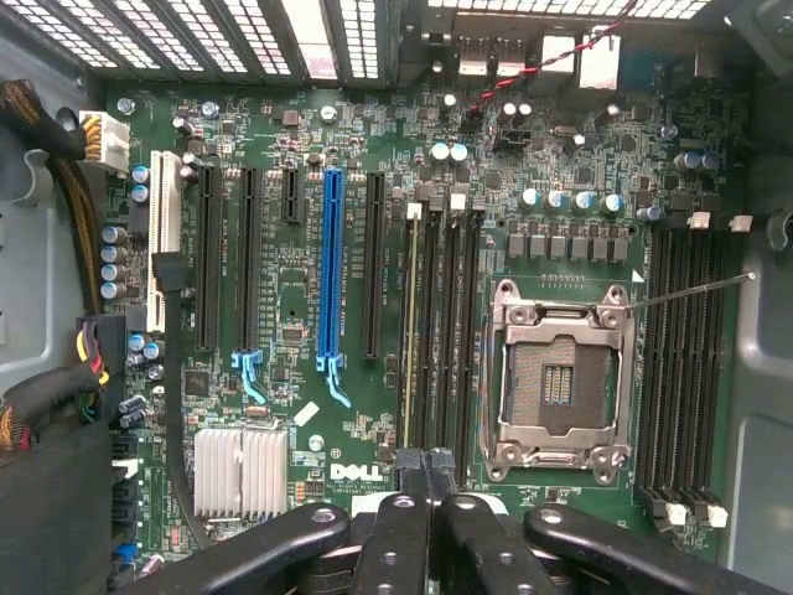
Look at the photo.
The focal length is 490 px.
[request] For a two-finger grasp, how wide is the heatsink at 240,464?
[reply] 45 millimeters
